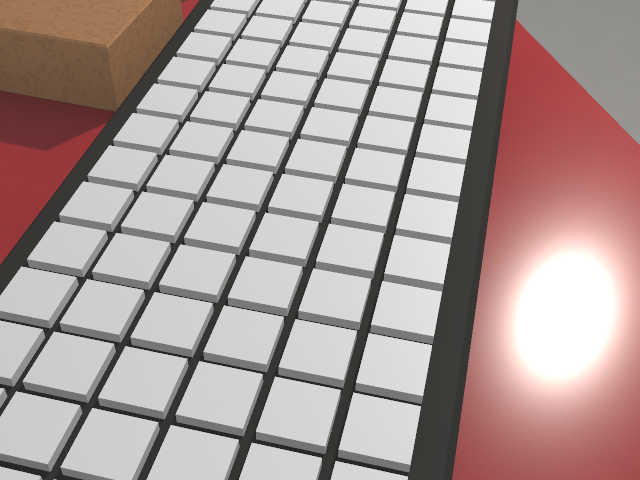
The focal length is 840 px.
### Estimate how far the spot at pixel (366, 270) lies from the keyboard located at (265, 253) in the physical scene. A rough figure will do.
roughly 3 centimetres

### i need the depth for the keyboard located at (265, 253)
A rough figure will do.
Close to 23 centimetres.

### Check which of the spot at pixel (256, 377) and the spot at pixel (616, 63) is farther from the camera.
The spot at pixel (616, 63) is the more distant one.

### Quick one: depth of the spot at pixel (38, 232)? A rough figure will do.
The depth is 24 centimetres.

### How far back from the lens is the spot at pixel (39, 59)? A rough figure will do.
It's about 30 centimetres away.

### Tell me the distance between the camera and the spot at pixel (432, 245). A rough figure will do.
The depth is 23 centimetres.

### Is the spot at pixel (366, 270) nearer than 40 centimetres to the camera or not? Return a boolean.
true

